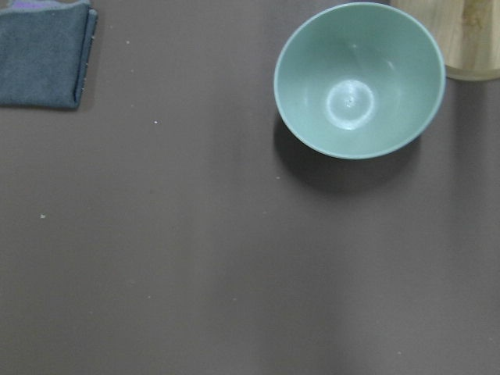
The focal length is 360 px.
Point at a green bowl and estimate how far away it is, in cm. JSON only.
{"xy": [360, 76], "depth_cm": 34.2}
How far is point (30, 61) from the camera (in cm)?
41.2
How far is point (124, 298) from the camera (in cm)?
36.2
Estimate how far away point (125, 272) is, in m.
0.37
